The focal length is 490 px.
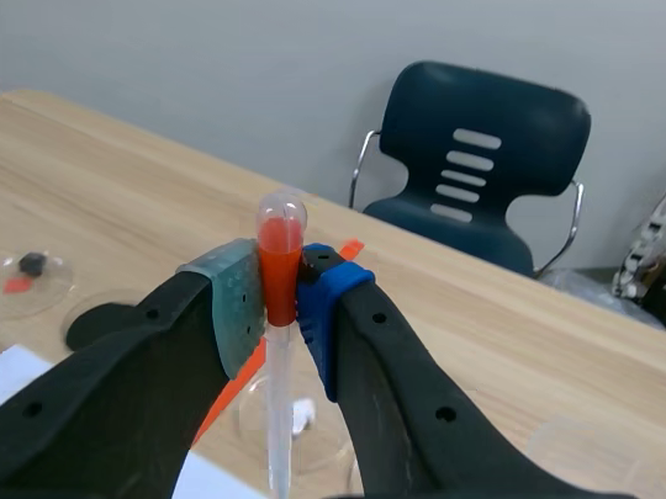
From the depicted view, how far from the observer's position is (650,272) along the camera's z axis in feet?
5.803

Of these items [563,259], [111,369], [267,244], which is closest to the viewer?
[111,369]

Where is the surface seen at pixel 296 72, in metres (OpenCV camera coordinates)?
(-0.086, -0.422, 1.143)

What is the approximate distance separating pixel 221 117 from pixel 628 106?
3.710 feet

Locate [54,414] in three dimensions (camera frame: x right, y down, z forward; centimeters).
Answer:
(-3.5, 2.1, 6.0)

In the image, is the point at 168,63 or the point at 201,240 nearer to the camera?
the point at 201,240

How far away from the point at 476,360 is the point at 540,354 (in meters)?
0.074

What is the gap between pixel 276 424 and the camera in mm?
135

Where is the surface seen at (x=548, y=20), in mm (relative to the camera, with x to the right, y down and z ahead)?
(519, -554, 1160)

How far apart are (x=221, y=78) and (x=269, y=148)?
0.215 m

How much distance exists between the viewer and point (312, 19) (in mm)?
1073

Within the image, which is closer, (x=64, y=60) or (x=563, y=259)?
(x=64, y=60)

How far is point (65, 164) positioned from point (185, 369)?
0.654 m

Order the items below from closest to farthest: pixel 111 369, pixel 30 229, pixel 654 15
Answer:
pixel 111 369 < pixel 30 229 < pixel 654 15

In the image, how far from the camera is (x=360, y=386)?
3.28 inches

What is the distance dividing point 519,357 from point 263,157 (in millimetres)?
944

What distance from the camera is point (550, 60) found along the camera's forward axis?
1229 millimetres

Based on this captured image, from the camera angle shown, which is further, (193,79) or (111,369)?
(193,79)

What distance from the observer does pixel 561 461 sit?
0.385 metres

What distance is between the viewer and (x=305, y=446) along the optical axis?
36.1 cm

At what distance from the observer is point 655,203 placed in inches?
65.20

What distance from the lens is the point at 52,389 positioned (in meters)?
0.064

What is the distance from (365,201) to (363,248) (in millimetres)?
827
